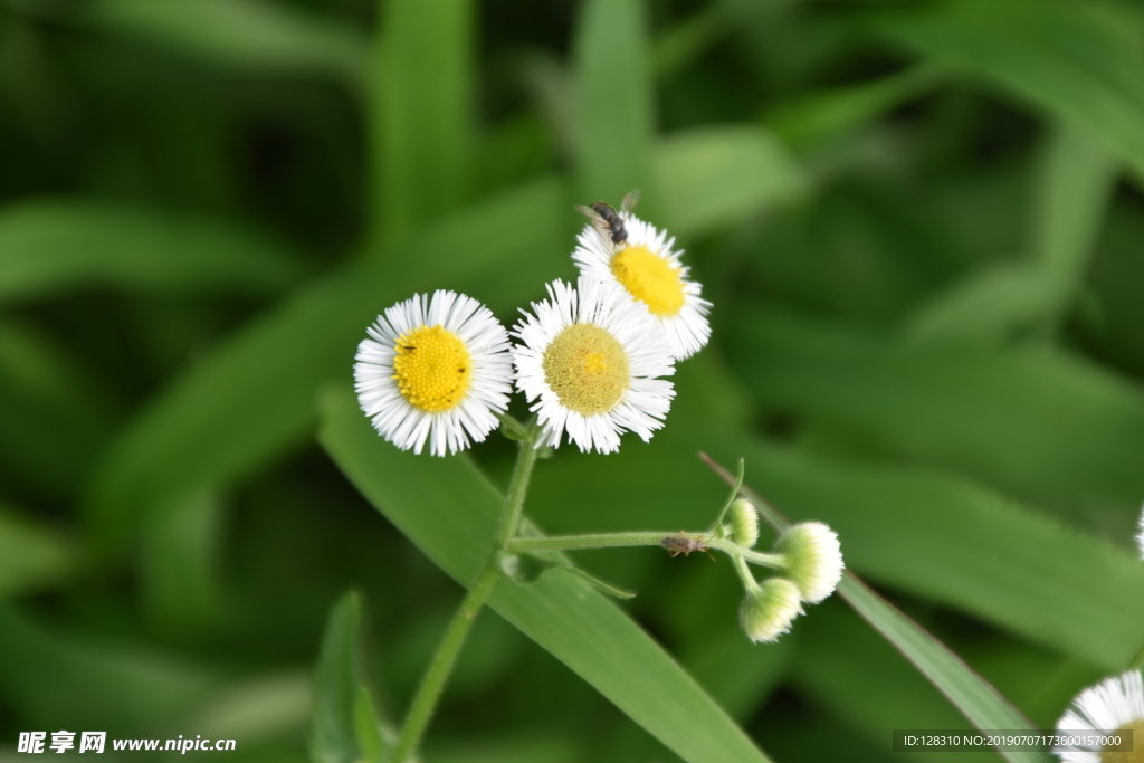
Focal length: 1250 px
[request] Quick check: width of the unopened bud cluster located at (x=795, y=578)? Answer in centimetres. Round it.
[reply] Something like 1 centimetre.
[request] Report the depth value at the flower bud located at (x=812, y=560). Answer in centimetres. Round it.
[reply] About 12 centimetres from the camera.
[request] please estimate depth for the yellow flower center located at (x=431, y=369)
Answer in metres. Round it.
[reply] Its depth is about 0.12 metres.
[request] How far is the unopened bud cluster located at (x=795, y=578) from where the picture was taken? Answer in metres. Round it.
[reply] It's roughly 0.12 metres from the lens.
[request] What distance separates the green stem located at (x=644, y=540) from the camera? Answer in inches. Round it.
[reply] It's 5 inches away.
